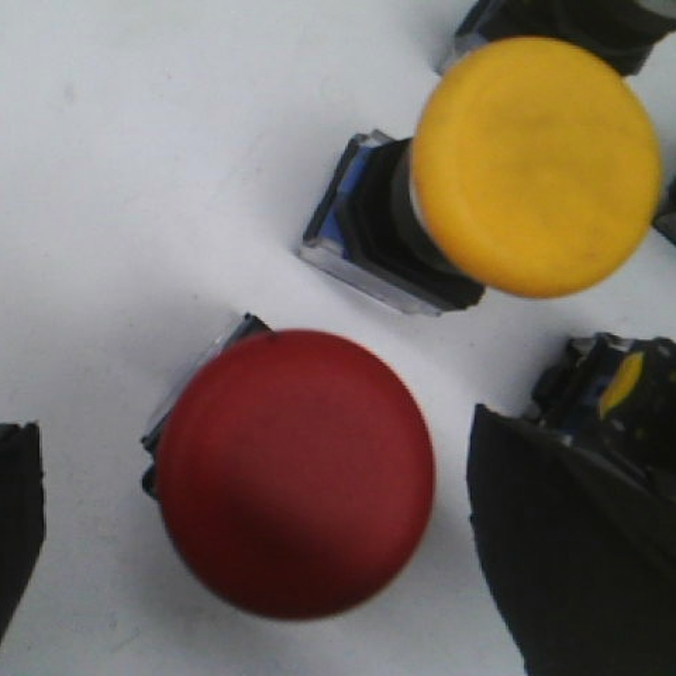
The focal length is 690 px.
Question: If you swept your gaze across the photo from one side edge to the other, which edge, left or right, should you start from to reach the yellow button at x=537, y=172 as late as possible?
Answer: left

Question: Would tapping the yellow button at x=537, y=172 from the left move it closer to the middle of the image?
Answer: no

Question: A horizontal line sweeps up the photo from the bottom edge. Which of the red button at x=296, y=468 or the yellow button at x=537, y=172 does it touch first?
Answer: the red button

